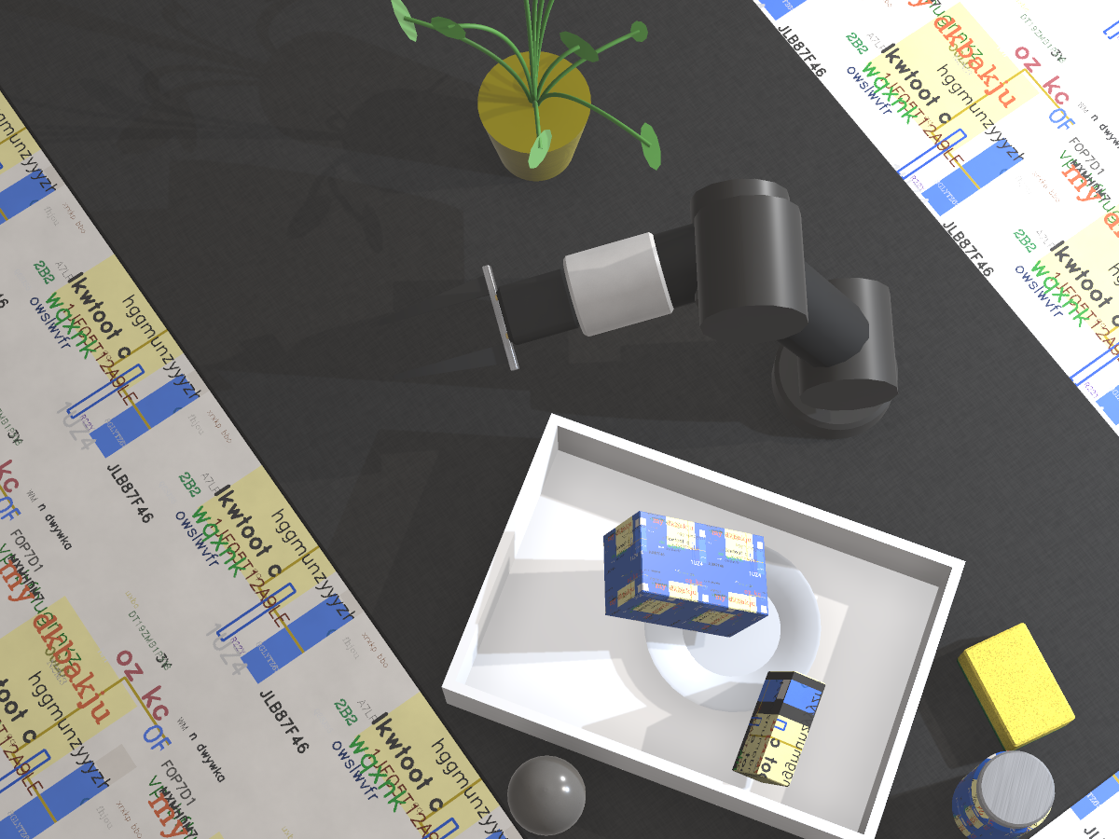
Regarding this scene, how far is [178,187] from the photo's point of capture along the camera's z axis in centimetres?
199.5

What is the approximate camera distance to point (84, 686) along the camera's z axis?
98.61 inches

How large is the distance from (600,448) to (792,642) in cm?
23.9

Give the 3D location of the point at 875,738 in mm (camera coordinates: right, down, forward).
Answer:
(274, 278, 1823)

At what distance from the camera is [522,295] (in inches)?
70.43

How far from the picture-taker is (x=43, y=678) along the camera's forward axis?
2508mm

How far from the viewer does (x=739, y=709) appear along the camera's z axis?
1.813 m

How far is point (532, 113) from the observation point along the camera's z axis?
6.276 feet

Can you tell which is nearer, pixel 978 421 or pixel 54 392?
pixel 978 421

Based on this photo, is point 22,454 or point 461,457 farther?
point 22,454

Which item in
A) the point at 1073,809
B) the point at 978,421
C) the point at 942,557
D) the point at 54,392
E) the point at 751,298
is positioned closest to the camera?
the point at 751,298

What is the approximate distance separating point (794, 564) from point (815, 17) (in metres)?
1.129

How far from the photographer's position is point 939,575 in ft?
6.010

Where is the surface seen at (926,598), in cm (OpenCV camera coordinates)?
(32.6, 15.9, 186.1)

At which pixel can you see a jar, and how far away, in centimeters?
(1003, 796), 169.0 centimeters

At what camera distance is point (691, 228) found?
177.2 cm

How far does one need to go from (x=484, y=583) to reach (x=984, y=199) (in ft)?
3.823

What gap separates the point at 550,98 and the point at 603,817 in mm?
648
